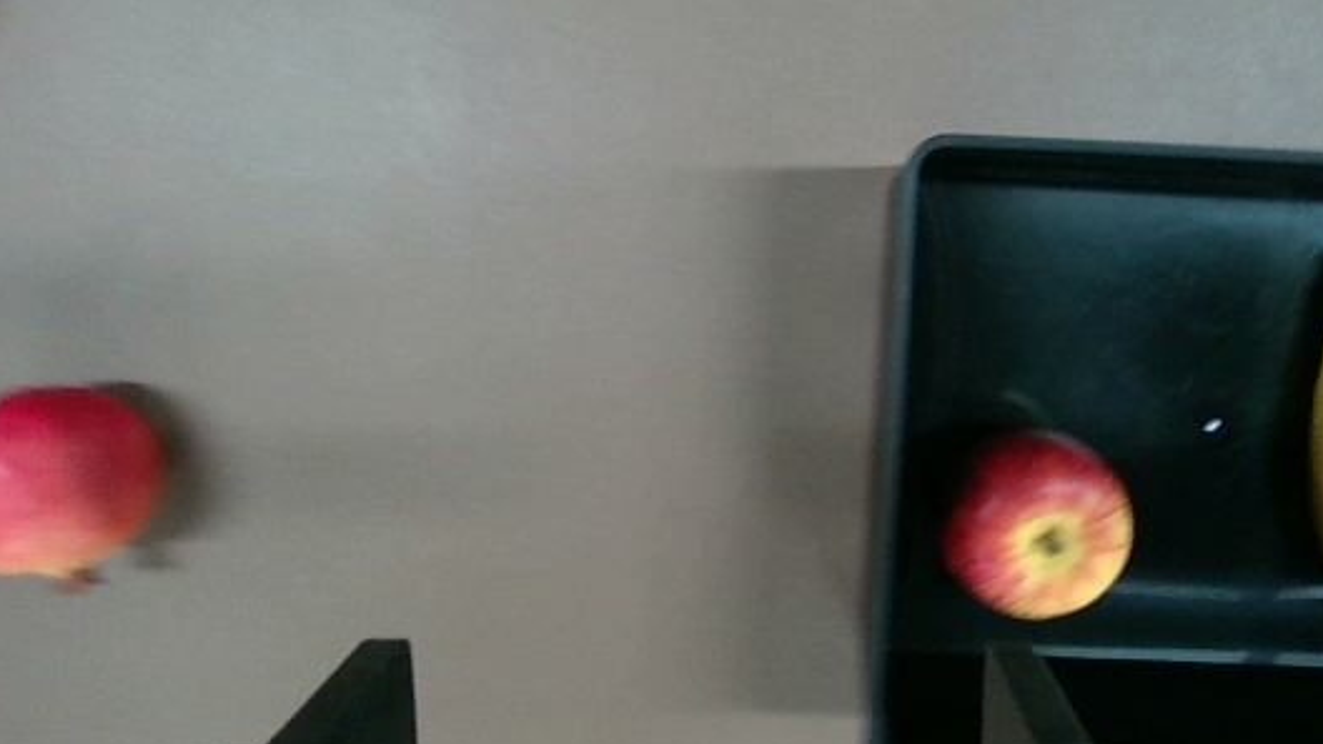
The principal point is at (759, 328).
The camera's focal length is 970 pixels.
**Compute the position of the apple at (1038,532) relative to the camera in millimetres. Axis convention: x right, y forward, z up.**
[107, 374, -78]

